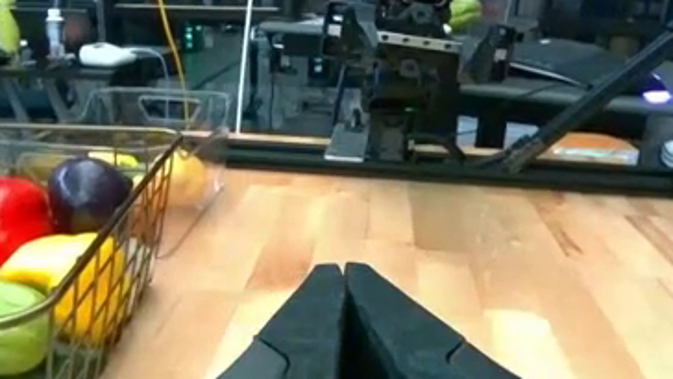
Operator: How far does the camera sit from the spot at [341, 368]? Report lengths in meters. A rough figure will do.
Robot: Around 0.07 m
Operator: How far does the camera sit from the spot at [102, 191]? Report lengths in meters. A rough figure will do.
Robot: Around 0.41 m
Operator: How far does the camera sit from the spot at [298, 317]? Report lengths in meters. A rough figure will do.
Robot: Around 0.08 m
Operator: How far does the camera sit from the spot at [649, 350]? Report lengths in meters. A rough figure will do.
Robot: Around 0.43 m
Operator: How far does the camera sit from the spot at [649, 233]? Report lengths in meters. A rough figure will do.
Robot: Around 0.64 m
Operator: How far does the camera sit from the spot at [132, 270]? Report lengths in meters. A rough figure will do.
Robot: Around 0.39 m
